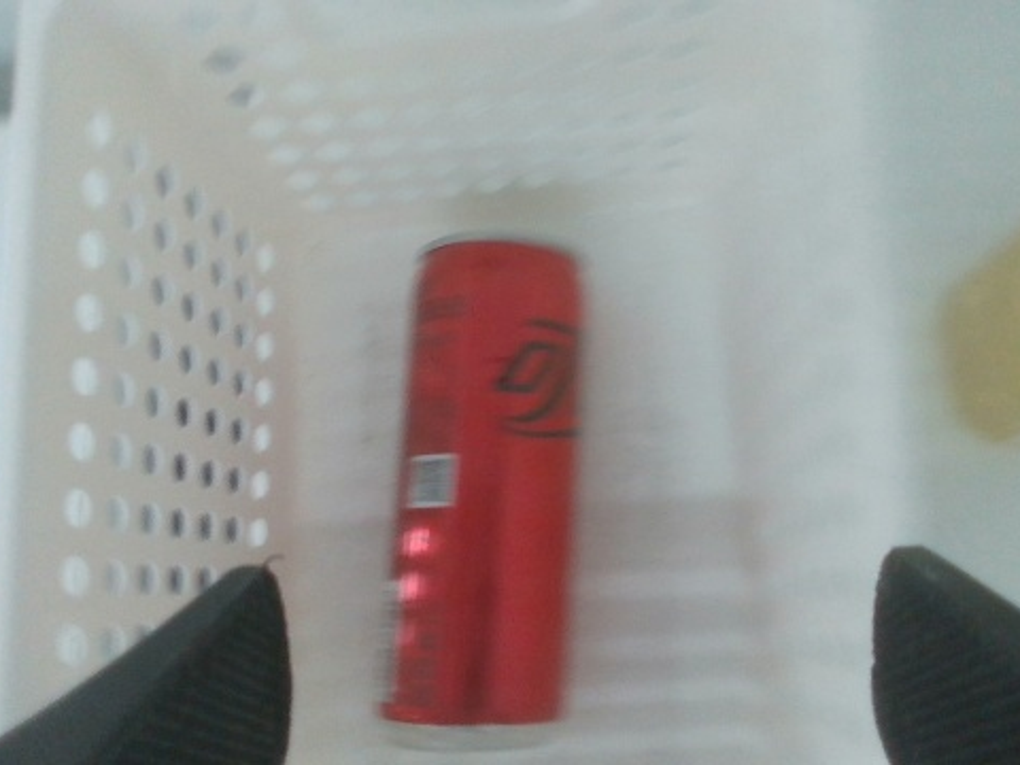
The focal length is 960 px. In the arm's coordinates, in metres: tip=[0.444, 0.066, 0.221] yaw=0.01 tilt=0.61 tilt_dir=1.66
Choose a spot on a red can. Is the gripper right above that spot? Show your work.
Red can: at (489, 447)
Where the gripper would land: (609, 606)
Gap right in the picture ≈ -0.029 m
Gap up in the picture ≈ 0.043 m
Picture right, in the arm's axes = (cos(yaw), sin(yaw)) = (cos(0.01), sin(0.01)) = (1.000, 0.010)
Picture up, in the arm's axes = (-sin(yaw), cos(yaw)) = (-0.010, 1.000)
Move = gap right · picture right + gap up · picture up = -0.029 · (1.000, 0.010) + 0.043 · (-0.010, 1.000) = (-0.029, 0.043) m
New position = tip + move = (0.444, 0.066) + (-0.029, 0.043) = (0.415, 0.109) m
Distance to move = √((-0.029)² + 0.043²) = 0.052 m
Lined up (within 0.02 m)? 0.052 ≥ 0.02, so no
